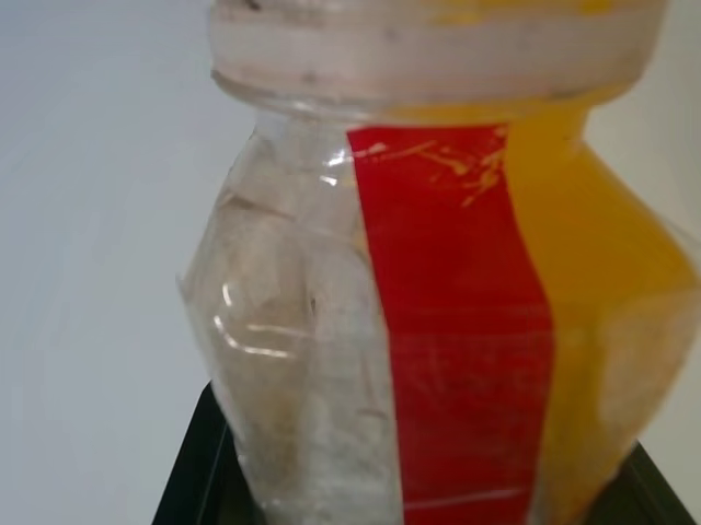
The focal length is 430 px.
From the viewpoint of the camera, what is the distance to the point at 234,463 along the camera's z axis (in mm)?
68

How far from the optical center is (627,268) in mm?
202

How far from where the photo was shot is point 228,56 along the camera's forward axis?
230 mm

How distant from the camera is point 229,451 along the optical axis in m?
0.07

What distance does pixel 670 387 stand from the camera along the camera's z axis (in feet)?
0.77

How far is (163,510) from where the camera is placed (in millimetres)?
71

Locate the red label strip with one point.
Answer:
[455,317]

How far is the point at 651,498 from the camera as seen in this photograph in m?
0.07

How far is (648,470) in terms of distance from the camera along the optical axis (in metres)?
0.07
